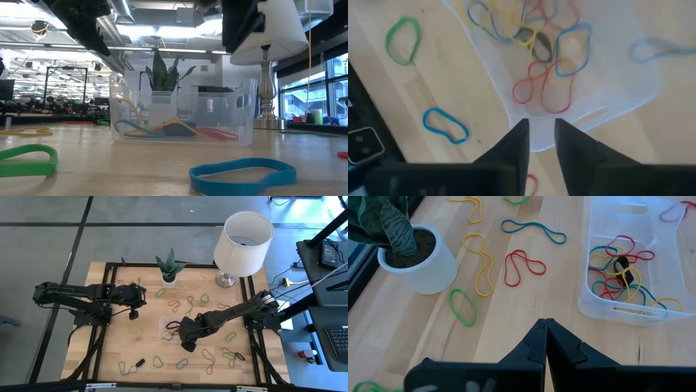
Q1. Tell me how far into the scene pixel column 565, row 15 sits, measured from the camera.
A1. About 22 cm.

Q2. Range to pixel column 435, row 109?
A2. About 26 cm.

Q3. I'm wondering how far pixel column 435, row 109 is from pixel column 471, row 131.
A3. About 6 cm.

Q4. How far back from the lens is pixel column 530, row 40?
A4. About 23 cm.

